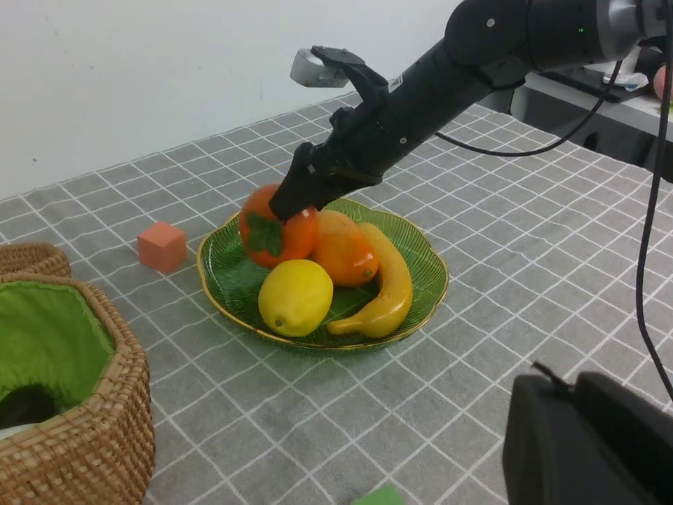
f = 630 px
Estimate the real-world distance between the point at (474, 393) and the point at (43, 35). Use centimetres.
Approximately 57.7cm.
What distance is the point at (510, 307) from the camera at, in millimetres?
Approximately 652mm.
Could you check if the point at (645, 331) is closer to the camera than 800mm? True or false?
True.
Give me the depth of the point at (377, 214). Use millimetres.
Approximately 713mm.
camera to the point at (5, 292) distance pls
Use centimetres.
Approximately 44.2cm.
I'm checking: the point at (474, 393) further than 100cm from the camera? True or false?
False.
